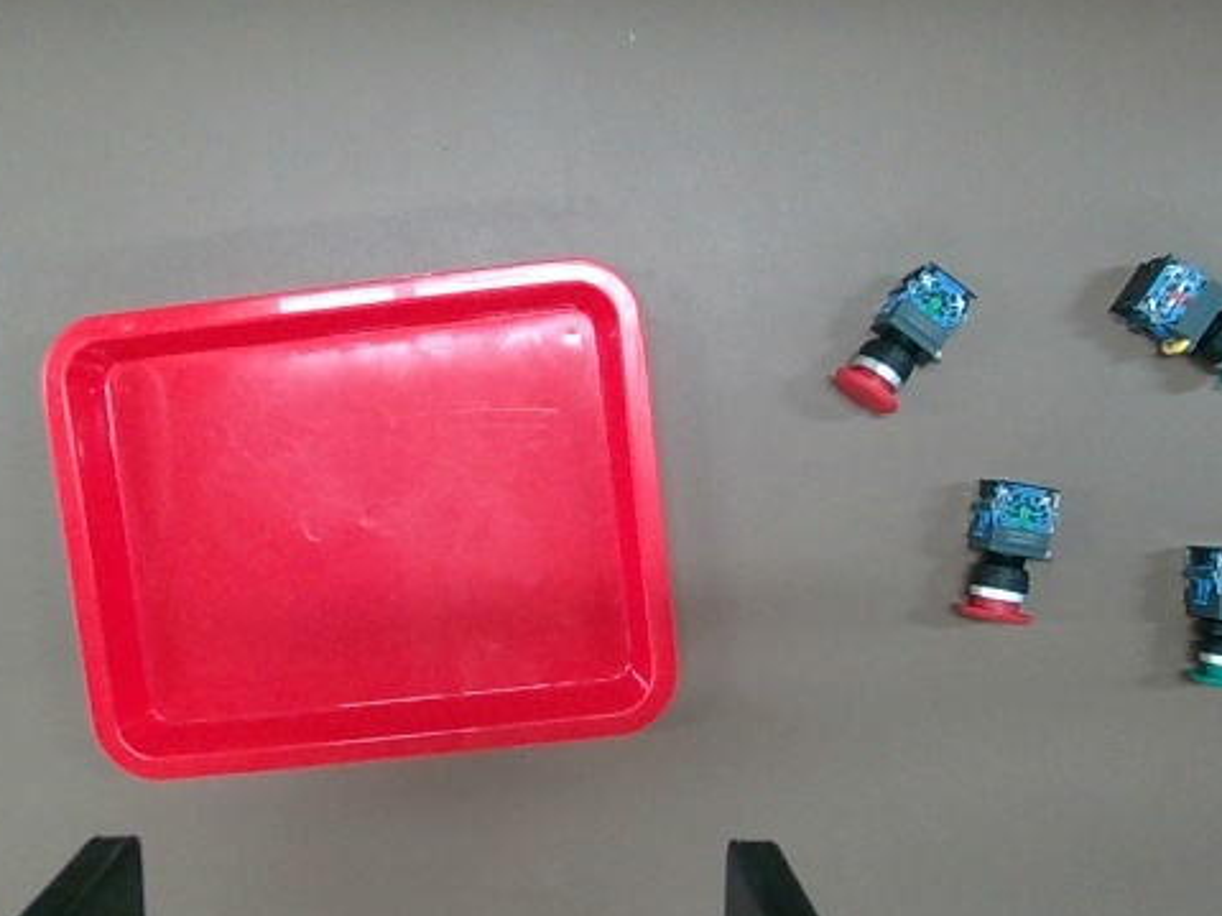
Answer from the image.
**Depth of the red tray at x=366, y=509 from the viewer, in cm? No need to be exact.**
The distance between the lens and the red tray at x=366, y=509 is 57 centimeters.

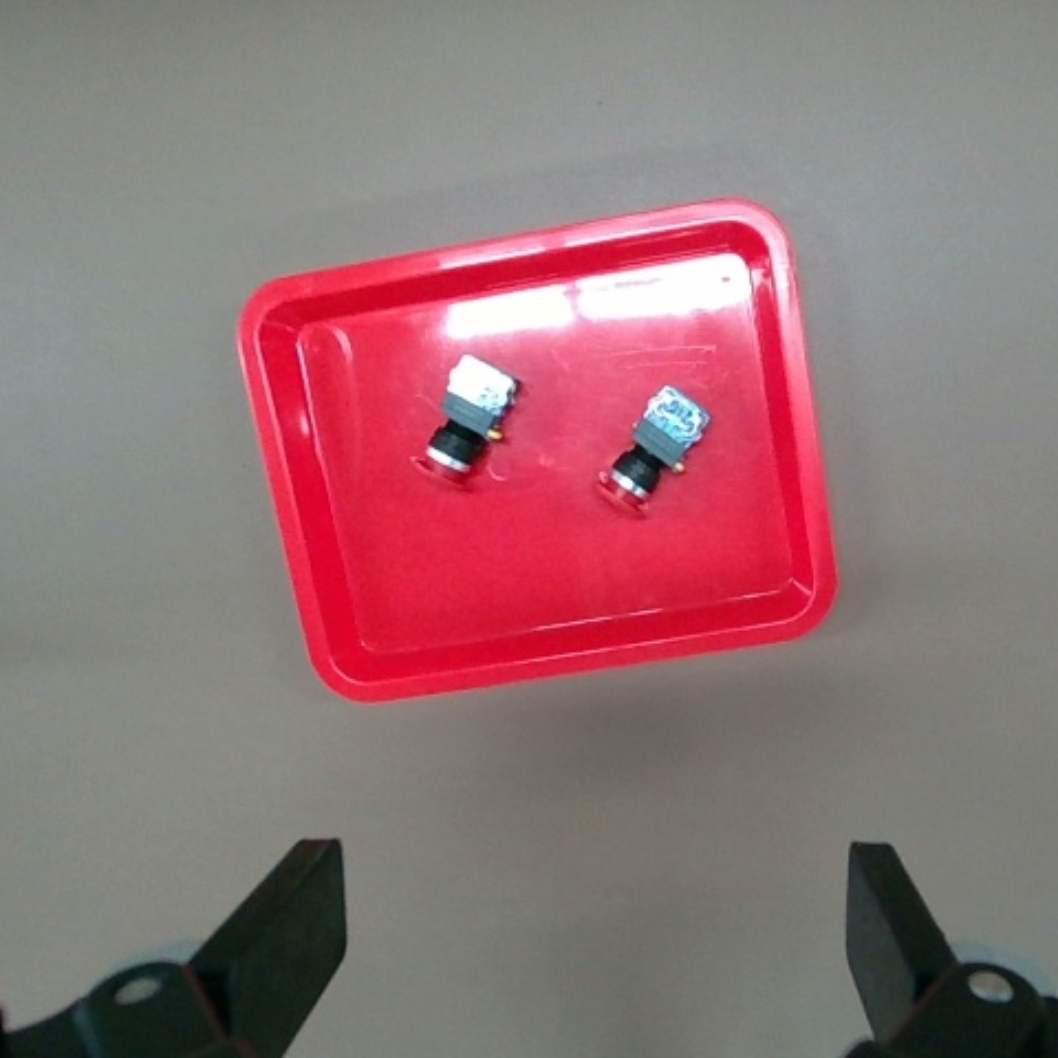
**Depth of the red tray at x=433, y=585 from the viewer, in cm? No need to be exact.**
The distance between the lens and the red tray at x=433, y=585 is 55 centimeters.

